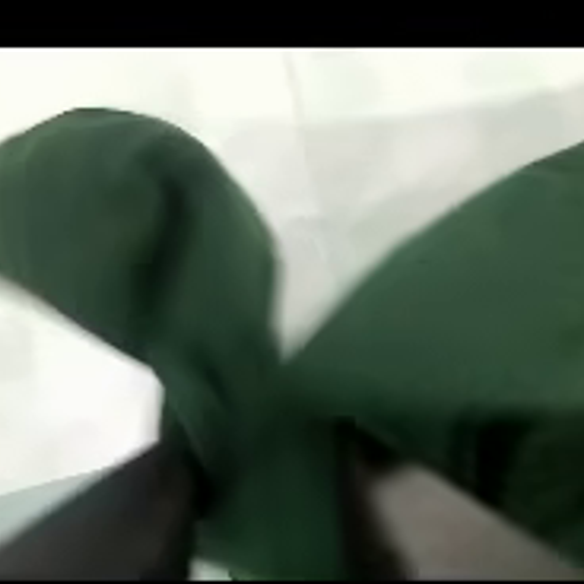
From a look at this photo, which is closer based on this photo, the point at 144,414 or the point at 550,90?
the point at 144,414

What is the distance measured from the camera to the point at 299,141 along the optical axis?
12.14 inches

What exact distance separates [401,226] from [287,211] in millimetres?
48

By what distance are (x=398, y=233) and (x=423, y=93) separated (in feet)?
0.200

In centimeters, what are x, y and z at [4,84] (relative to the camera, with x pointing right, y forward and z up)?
(-10.6, 28.2, 7.7)

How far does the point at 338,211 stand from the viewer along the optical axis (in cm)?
30.9

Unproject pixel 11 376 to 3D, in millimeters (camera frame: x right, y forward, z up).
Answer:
(-101, 271, -30)

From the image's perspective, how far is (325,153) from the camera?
31.0cm

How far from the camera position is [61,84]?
288 mm

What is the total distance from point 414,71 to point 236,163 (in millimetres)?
87

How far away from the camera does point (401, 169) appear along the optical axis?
12.52 inches

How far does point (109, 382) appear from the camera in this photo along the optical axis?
0.279 m

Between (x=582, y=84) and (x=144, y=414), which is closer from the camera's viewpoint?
(x=144, y=414)

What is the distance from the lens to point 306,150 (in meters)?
0.309

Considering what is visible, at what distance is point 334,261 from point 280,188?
0.036 metres

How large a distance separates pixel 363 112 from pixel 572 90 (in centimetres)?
9.9

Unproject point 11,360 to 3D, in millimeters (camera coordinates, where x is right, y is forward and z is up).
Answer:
(-101, 271, -24)

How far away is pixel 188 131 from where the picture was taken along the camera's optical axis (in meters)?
0.298

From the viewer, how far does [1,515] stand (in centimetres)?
26.4
